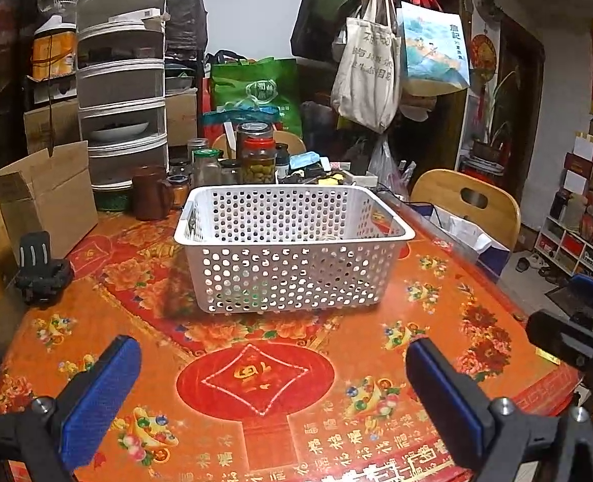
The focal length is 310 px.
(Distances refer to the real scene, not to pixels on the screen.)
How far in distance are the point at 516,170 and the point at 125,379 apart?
3499mm

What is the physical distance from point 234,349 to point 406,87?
3.316 ft

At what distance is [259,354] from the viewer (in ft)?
1.202

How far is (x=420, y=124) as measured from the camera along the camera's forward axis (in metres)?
1.280

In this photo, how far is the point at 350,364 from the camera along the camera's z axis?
14.14 inches

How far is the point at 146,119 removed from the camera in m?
0.676

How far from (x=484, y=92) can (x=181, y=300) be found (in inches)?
103.18

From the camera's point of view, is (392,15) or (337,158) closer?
(392,15)

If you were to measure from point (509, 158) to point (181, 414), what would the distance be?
11.002ft

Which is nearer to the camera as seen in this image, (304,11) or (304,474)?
(304,474)

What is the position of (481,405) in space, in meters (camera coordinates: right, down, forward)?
(0.054, 0.046, 0.069)

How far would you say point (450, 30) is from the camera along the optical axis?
0.829m

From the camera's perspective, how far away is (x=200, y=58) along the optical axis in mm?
1052

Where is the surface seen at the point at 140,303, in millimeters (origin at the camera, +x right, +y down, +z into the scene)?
(-232, 94, 420)

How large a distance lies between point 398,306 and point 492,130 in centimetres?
238.6

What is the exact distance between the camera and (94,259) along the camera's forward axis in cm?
50.9

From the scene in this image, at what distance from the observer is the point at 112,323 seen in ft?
1.233

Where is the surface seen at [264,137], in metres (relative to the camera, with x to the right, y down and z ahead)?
(-0.085, -0.280, 0.811)

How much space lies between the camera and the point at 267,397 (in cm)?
31.0

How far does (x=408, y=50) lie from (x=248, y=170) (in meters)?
0.668

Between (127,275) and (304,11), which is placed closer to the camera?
(127,275)

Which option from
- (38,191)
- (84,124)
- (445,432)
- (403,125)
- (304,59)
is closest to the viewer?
(445,432)

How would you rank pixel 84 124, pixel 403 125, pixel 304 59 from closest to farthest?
pixel 84 124
pixel 403 125
pixel 304 59
